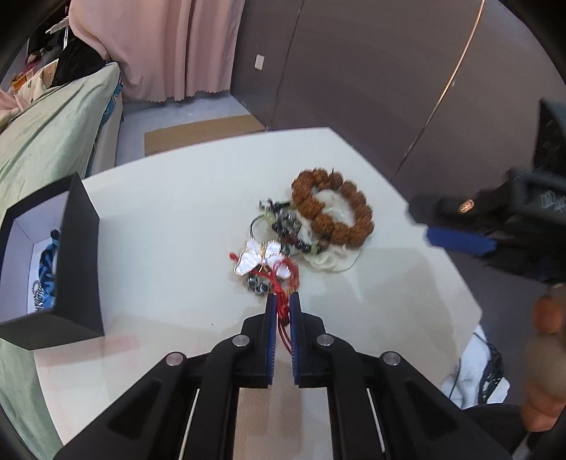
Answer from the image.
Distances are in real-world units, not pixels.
measured distance pixel 152,284 to pixel 237,259 - 6.9 cm.
pixel 345,194 depth - 22.6 cm.
nearest to cam (pixel 211,344|pixel 237,259) - Pixel 211,344.
more remote of pixel 152,284 and pixel 353,168 - Pixel 353,168.
depth of pixel 272,249 - 16.0 cm.
pixel 211,344 ↔ pixel 345,194 distance - 19.3 cm.
pixel 310,120–pixel 272,249 distance - 86.0 cm.
